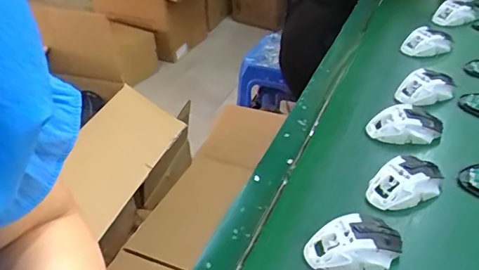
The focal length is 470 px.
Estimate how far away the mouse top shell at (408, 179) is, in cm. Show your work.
Opposite edges: (368, 181), (441, 181)
True span: about 10.1 cm
Apparent span = 441 - 368 = 73 px
Depth = focal length * true span / apparent span = 470 * 10.1 / 73 = 65.0 cm
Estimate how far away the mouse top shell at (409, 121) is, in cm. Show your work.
Opposite edges: (365, 127), (443, 127)
True span: about 12.5 cm
Apparent span = 443 - 365 = 78 px
Depth = focal length * true span / apparent span = 470 * 12.5 / 78 = 75.3 cm
